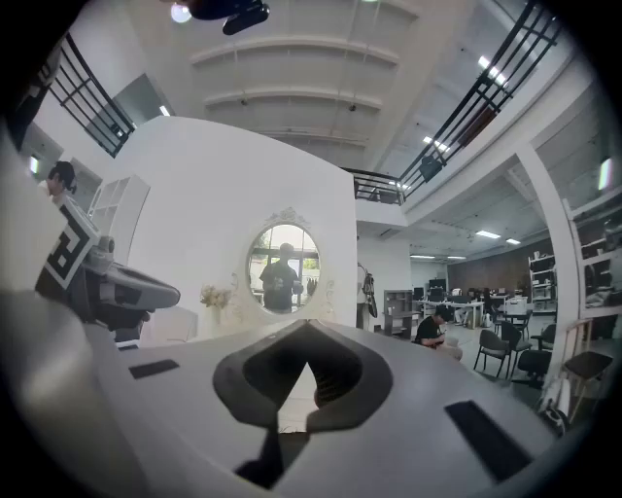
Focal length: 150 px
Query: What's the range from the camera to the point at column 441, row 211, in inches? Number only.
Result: 80.0
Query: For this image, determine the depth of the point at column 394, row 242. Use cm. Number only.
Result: 393.6
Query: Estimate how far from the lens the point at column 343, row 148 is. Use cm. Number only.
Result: 476.2
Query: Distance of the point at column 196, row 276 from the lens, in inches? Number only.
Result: 29.7
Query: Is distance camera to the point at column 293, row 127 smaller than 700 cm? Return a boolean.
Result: true
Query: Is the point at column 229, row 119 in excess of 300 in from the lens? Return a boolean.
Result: false
